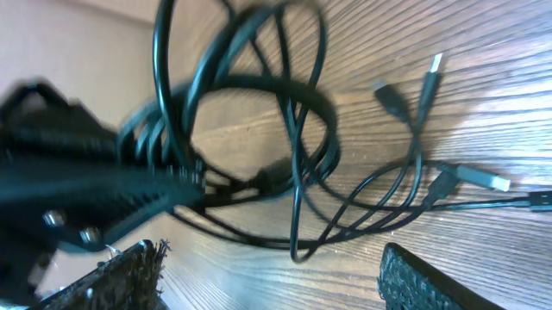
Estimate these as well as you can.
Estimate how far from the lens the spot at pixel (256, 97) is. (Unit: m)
I'd estimate 0.399m.
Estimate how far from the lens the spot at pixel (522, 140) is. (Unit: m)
I'd estimate 0.169m.
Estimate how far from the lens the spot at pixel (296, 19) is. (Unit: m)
I'd estimate 0.334m.
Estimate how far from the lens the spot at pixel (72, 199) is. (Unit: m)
I'd estimate 0.114m.
